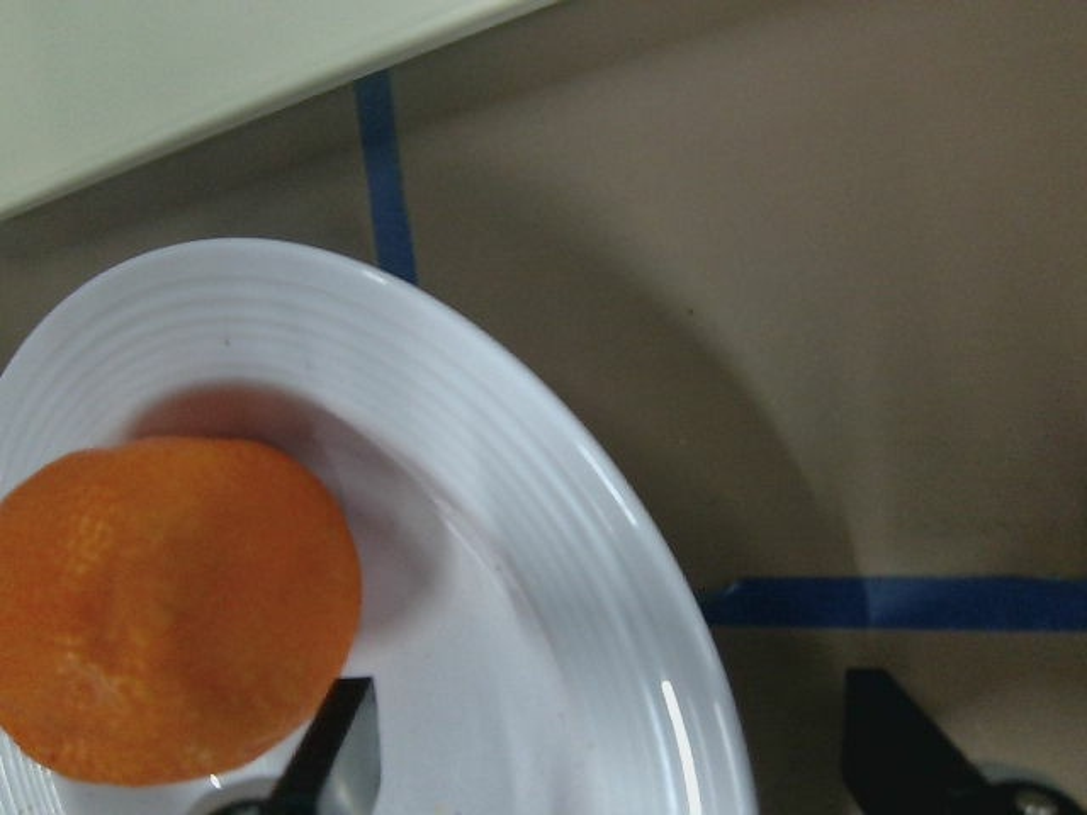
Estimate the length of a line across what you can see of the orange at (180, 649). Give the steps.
Actual size ≈ 6.5 cm
Edge pixels: (180, 438), (180, 778)
Size in the image = 778 - 438 = 340 px
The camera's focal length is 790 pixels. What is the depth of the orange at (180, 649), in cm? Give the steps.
Distance from the camera = focal length * actual size / size in the image = 790 * 6.5 / 340 = 15.1 cm
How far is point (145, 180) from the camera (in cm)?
21.2
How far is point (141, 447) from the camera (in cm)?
16.0
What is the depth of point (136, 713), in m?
0.136
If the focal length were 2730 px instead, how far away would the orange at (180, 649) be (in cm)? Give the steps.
Distance from the camera = focal length * actual size / size in the image = 2730 * 6.5 / 340 = 52.2 cm
